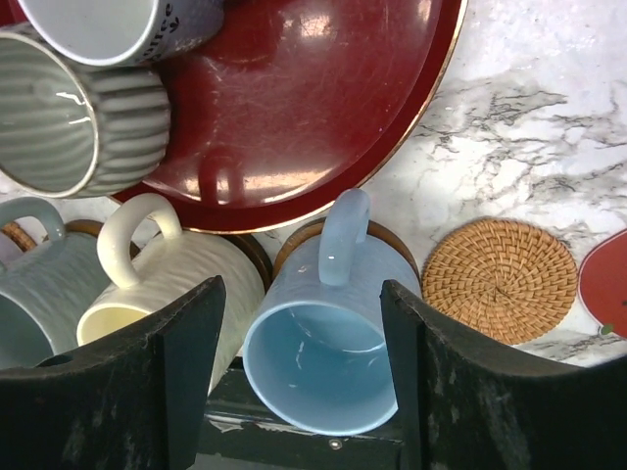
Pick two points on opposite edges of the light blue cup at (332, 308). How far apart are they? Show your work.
Real size: about 14.3 cm
Edge pixels: (310, 431), (355, 189)
Apparent size = sqrt((355 - 310)^2 + (431 - 189)^2) = 246 px
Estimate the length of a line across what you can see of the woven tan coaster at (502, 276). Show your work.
Real size: about 9.9 cm
Edge pixels: (439, 244), (568, 310)
Apparent size = sqrt((568 - 439)^2 + (310 - 244)^2) = 145 px
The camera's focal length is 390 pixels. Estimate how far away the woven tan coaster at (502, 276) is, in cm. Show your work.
Depth = focal length * real size / apparent size = 390 * 9.9 / 145 = 26.6 cm
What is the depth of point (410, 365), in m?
0.103
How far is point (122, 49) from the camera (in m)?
0.168
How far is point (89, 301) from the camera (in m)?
0.271
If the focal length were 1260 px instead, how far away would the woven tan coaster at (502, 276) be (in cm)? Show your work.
Depth = focal length * real size / apparent size = 1260 * 9.9 / 145 = 86.0 cm
